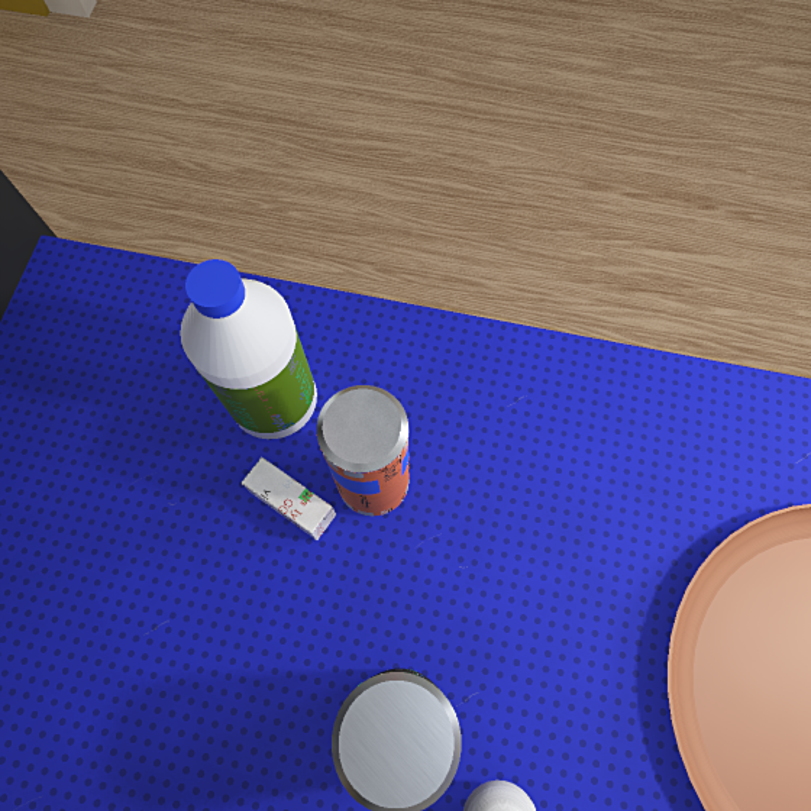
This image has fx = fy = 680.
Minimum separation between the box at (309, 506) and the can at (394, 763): 10 centimeters
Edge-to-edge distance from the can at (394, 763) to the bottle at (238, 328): 19 centimeters
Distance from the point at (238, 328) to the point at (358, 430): 9 centimeters
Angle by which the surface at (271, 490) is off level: 1 deg
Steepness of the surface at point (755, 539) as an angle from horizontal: 28 deg
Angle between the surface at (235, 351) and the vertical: 32 deg
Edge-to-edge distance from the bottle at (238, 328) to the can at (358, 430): 4 centimeters
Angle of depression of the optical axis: 70 deg
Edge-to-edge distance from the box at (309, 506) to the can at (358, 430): 1 centimeter
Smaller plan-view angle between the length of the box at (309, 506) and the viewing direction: 54 deg
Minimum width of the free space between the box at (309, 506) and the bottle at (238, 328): 2 centimeters
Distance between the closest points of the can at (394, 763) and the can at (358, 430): 11 centimeters
